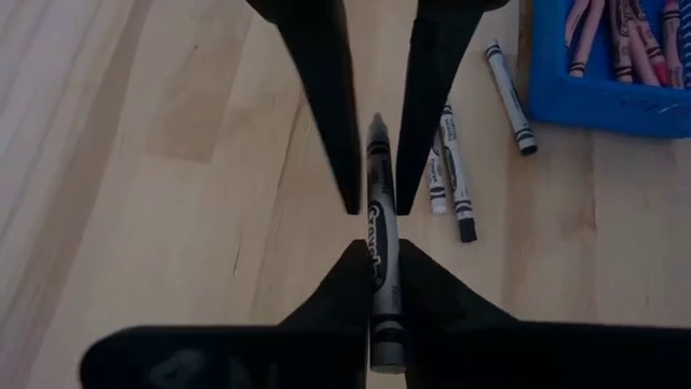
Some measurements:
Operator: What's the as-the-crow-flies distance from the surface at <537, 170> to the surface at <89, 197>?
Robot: 271 millimeters or so.
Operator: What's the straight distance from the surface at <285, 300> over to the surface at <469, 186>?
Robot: About 123 millimeters apart.
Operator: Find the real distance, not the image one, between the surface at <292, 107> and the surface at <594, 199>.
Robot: Around 188 millimeters.
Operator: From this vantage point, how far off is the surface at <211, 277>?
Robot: 196 millimeters, roughly.
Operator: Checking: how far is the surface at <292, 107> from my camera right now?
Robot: I'd estimate 223 millimeters.
